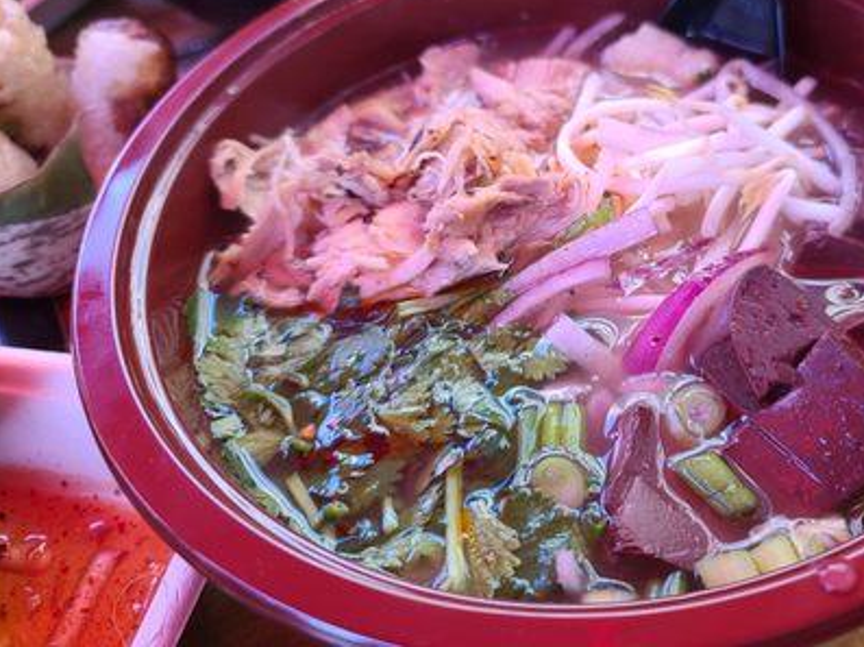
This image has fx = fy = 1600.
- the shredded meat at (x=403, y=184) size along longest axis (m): 0.08
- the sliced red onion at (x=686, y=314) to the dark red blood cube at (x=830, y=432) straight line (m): 0.04
